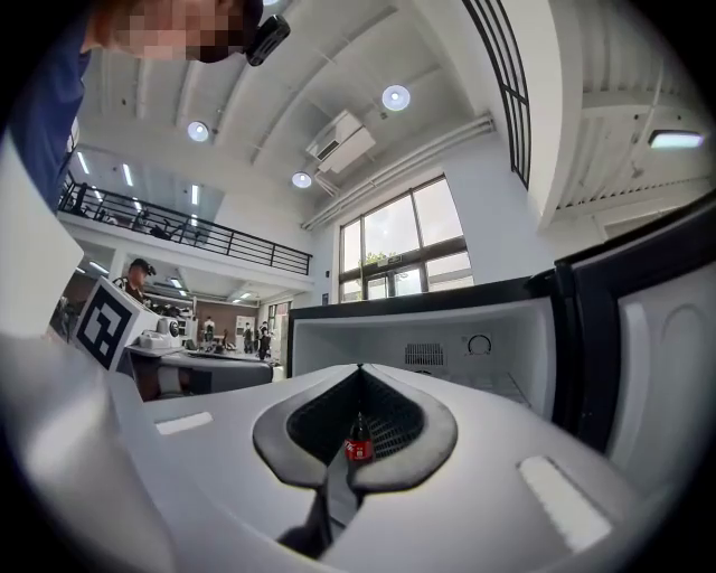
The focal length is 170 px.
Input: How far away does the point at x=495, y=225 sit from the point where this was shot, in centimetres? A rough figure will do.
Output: 222 centimetres
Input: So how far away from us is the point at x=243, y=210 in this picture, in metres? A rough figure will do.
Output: 4.05 metres
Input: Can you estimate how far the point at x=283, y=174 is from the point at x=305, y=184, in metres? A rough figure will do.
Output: 0.91 metres
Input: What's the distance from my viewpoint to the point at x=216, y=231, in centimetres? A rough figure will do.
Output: 352 centimetres
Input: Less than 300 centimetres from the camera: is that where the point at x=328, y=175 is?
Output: no
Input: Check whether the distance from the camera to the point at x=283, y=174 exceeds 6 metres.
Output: no
